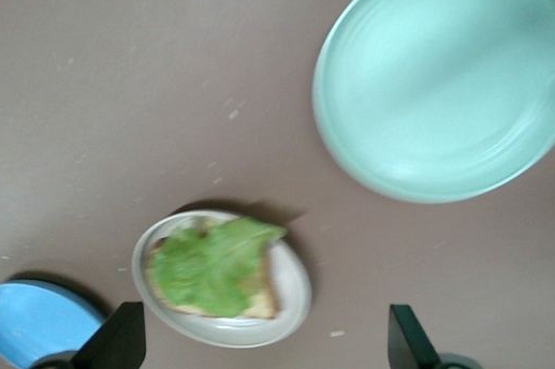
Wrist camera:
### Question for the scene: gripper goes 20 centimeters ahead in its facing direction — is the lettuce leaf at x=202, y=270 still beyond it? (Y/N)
Y.

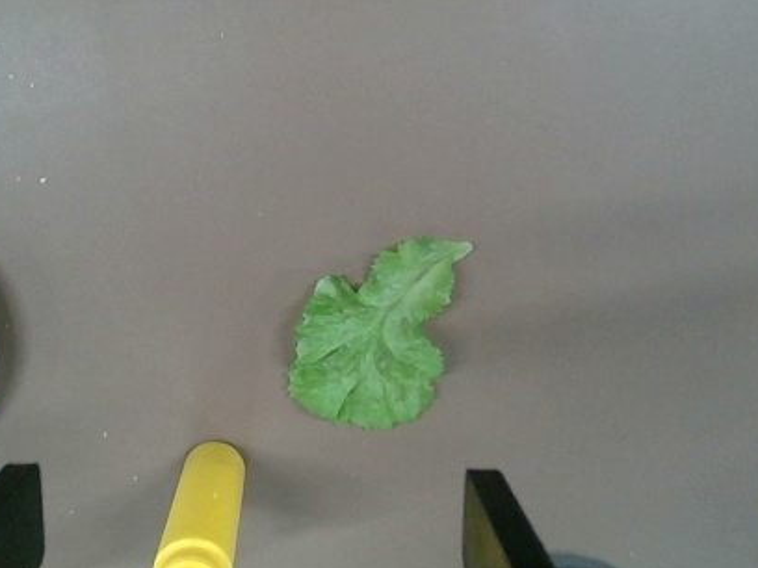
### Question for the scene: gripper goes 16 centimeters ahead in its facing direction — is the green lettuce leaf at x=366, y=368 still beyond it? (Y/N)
Y.

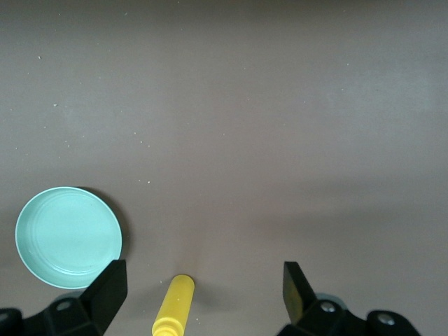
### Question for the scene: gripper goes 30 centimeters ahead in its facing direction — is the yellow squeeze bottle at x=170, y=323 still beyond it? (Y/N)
N.

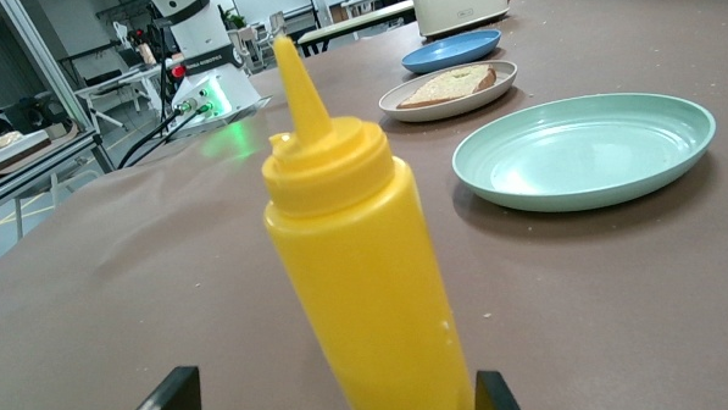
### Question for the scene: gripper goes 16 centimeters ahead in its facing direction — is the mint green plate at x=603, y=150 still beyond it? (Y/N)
Y.

